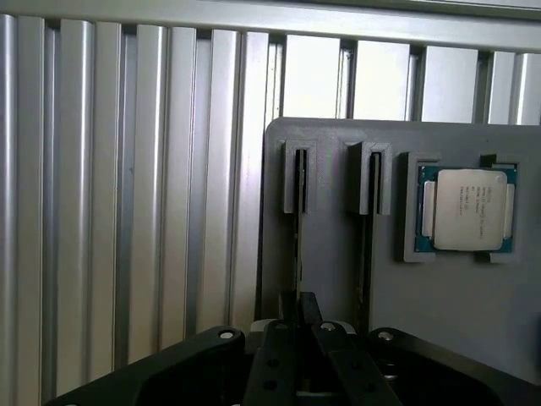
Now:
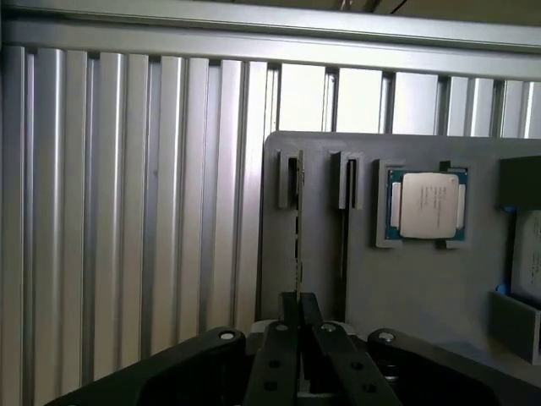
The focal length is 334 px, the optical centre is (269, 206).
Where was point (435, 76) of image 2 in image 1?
[475, 51]
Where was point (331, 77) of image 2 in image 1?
[346, 53]
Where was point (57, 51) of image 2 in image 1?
[6, 17]
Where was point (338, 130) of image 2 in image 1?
[356, 117]
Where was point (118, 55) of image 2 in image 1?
[84, 23]
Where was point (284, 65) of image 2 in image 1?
[289, 37]
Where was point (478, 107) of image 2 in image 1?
[526, 90]
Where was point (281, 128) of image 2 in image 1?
[285, 115]
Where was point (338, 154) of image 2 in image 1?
[358, 145]
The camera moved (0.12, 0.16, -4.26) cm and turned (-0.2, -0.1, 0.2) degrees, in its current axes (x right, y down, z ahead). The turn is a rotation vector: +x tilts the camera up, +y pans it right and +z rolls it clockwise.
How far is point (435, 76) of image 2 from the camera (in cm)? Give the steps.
Same point in image 1: (475, 51)
Lens distortion: small
With the camera's turn undone = (475, 51) rotated by (0.2, 0.1, -0.2) degrees = (476, 49)
Parallax in x = 476 - 435 = 41 px
Pixels from centre = 476 - 269 = 207 px
Depth = (focal length · move right - pixels from centre · move ahead) / parallax = (334 · 0.12 - 207 · (-4.26)) / 41 = (40.08 - (-881.82)) / 41 = 921.9 / 41 = 22.5 cm
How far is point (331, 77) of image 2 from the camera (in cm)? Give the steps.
Same point in image 1: (346, 53)
Lens distortion: small
With the camera's turn undone = (346, 53) rotated by (0.2, 0.1, -0.2) degrees = (346, 51)
Parallax in y = 51 - 77 = -26 px
Pixels from centre = 51 - 206 = -155 px
Depth = (focal length · move down - pixels from centre · move ahead) / parallax = (334 · 0.16 - (-155) · (-4.26)) / (-26) = (53.44 - 660.3) / (-26) = -606.86 / (-26) = 23.3 cm
